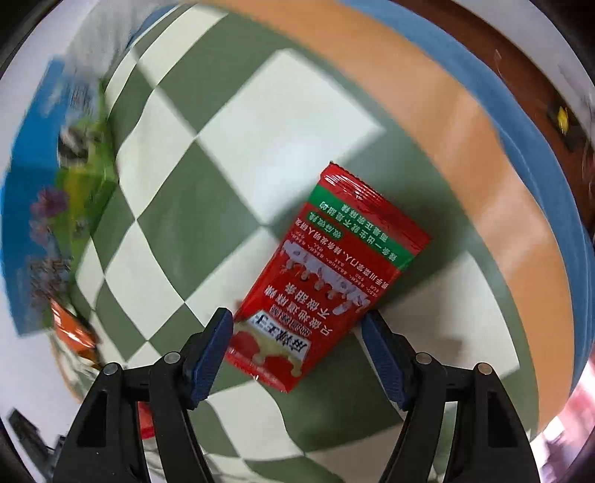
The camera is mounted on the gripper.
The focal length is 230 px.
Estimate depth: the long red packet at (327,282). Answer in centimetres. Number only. 9.4
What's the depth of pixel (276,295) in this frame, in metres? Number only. 0.101
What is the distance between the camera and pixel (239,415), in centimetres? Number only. 14.7
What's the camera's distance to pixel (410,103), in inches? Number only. 3.2
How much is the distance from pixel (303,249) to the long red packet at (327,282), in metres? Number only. 0.017
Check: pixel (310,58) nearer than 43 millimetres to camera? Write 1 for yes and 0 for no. 0
